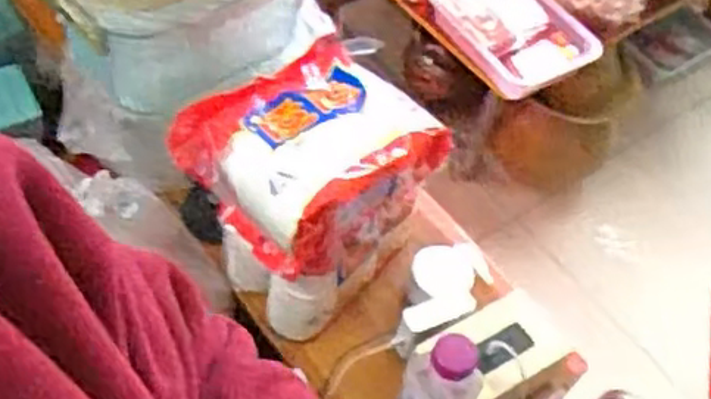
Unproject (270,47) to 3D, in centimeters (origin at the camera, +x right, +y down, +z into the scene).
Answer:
(-10.2, -18.1, 109.7)

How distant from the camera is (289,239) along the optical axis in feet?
2.702

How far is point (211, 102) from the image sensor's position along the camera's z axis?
3.015 ft

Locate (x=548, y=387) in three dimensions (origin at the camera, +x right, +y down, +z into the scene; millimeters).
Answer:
(208, 204, 1023)

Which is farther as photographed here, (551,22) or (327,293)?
(551,22)

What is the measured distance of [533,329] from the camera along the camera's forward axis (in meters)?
0.991

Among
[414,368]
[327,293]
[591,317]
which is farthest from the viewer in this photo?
[591,317]

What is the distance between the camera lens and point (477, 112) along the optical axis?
2.376 m

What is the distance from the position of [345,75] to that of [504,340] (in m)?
0.318

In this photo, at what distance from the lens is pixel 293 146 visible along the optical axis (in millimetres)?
881

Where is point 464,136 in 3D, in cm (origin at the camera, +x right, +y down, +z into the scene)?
(28.2, -16.5, 241.5)

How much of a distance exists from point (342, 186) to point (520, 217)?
1649mm

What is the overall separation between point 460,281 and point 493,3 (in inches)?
44.10

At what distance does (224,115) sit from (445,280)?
1.007 feet

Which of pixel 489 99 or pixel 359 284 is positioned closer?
pixel 359 284

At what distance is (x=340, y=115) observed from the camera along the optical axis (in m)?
0.913

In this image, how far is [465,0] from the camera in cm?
200.1

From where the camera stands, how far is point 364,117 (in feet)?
3.024

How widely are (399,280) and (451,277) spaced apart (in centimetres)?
5.7

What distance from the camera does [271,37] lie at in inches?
43.03

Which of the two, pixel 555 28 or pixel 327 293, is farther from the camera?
pixel 555 28

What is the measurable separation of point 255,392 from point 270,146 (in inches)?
20.23

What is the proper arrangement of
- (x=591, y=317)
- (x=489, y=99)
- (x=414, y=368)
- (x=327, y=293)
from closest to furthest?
1. (x=414, y=368)
2. (x=327, y=293)
3. (x=591, y=317)
4. (x=489, y=99)
